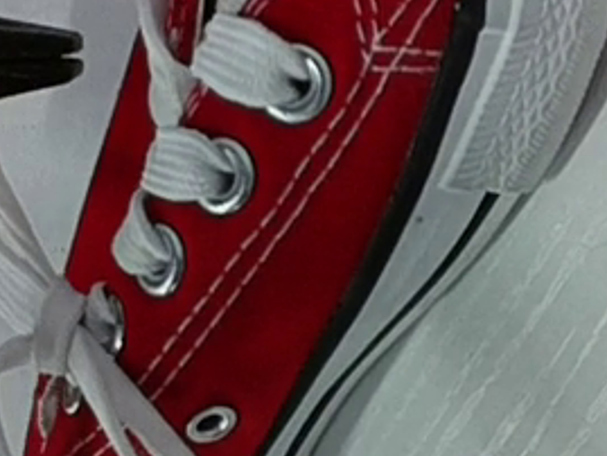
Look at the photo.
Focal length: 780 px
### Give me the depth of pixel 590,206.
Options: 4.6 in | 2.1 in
4.6 in

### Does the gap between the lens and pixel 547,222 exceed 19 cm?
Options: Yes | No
No

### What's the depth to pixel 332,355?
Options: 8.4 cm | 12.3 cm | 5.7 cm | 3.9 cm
12.3 cm

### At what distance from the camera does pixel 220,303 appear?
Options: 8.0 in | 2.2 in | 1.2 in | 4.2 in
4.2 in

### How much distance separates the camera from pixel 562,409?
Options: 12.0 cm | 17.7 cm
12.0 cm

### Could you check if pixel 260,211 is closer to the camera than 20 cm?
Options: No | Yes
Yes

